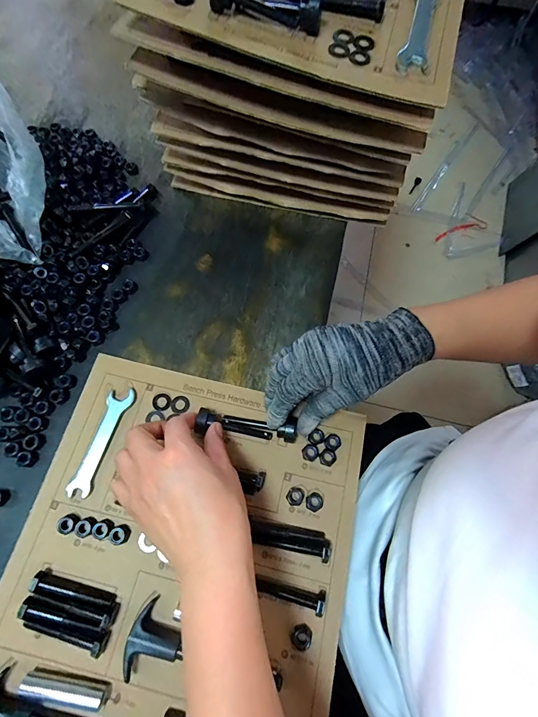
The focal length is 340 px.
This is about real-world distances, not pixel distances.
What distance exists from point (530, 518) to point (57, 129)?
67.7cm

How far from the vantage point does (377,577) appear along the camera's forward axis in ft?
1.06

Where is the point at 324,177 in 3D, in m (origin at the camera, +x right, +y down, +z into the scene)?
(0.065, -0.213, 0.405)

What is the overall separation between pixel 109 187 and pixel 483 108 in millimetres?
1865

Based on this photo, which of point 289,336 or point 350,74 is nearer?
point 350,74

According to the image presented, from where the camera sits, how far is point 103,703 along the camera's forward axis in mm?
280

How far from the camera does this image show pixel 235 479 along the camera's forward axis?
284 mm

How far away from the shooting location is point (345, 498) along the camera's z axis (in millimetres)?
338

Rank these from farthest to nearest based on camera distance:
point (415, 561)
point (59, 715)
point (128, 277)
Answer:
point (128, 277) → point (59, 715) → point (415, 561)

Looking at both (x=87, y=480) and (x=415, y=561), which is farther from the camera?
(x=87, y=480)

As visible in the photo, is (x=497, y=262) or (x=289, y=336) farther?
(x=497, y=262)

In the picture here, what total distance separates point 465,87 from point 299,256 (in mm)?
1896

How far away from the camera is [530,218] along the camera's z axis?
129.8 cm

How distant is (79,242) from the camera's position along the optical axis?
42.4 centimetres

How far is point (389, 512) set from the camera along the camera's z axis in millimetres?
350

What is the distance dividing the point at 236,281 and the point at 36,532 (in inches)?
13.06

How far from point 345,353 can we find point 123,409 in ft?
0.78

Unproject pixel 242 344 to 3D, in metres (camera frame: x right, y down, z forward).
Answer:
(-0.031, -0.016, 0.400)

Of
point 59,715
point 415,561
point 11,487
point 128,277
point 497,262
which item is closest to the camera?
point 415,561

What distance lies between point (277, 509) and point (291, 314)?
0.22 metres

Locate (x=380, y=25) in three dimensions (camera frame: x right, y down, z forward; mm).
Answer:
(104, -310, 321)

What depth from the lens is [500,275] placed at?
1339 mm

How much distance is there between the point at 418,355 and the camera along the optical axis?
0.30 m
